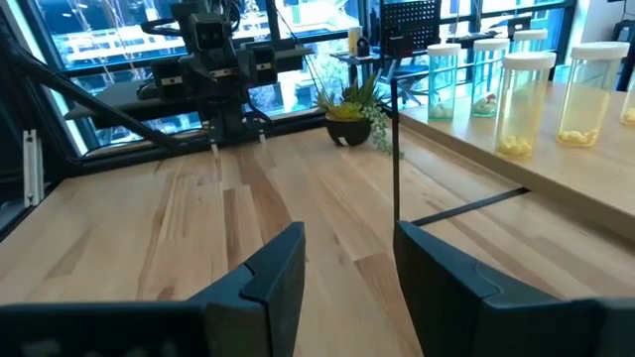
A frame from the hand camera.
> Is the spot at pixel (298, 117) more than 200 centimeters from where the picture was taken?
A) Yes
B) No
B) No
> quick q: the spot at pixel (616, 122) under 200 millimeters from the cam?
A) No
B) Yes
A) No
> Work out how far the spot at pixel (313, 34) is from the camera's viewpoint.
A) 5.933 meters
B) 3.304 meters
B) 3.304 meters
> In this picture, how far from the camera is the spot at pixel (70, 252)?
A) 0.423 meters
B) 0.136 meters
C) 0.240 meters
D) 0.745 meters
A) 0.423 meters
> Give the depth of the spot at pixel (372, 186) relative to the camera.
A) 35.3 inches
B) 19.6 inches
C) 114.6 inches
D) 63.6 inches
B) 19.6 inches
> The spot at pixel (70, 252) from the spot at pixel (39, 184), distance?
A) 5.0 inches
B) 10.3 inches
B) 10.3 inches
